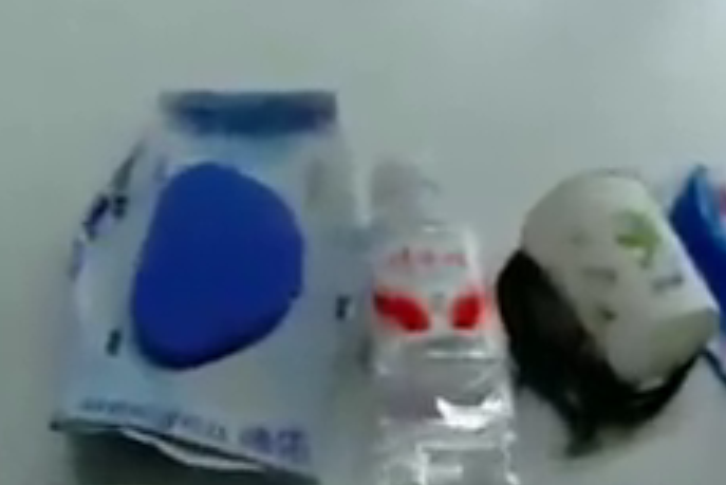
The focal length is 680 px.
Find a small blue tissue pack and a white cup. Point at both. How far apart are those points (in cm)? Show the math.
Small blue tissue pack: at (213, 255), depth: about 29.5 cm
White cup: at (603, 239), depth: about 27.8 cm
Difference in the image plane: about 17.1 cm
Depth difference = 29.5 - 27.8 = 1.7 cm
Straight-line distance = sqrt(difference in the image plane^2 + depth difference^2) = sqrt(17.1^2 + 1.7^2) = 17.2 cm
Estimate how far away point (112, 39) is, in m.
0.408
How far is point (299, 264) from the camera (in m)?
0.306
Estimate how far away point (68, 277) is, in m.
0.281
